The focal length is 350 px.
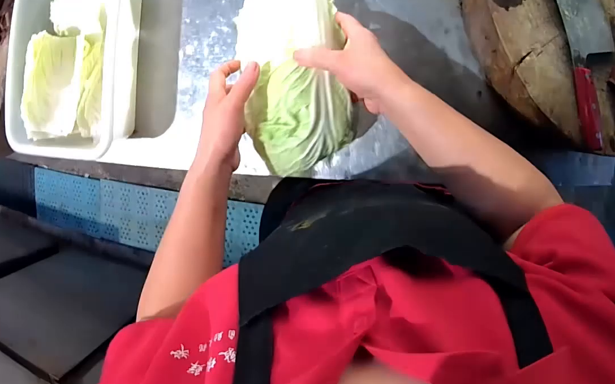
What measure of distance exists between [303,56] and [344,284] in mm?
241

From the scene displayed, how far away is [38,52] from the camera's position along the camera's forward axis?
0.380m

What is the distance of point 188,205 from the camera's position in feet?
1.119

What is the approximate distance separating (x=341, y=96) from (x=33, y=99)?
1.521 feet

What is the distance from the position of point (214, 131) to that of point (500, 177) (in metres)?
0.289

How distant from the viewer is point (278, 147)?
1.276 ft

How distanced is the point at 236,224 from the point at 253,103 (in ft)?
3.360

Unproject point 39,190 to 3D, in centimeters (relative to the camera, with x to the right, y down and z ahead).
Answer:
(-138.1, 4.3, 143.4)

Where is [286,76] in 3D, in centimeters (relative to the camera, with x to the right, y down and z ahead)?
(-2.1, -12.5, 36.2)

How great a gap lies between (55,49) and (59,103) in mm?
92

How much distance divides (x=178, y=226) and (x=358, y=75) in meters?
0.236

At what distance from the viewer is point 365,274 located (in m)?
0.231

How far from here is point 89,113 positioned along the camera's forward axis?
0.472 metres

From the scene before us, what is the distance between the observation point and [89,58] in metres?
0.438

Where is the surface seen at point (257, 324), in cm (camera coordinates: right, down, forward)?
(-3.0, 9.1, 22.5)

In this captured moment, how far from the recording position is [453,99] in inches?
18.34

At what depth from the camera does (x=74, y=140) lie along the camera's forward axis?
47.9cm

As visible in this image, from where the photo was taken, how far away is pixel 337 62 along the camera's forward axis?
329 millimetres
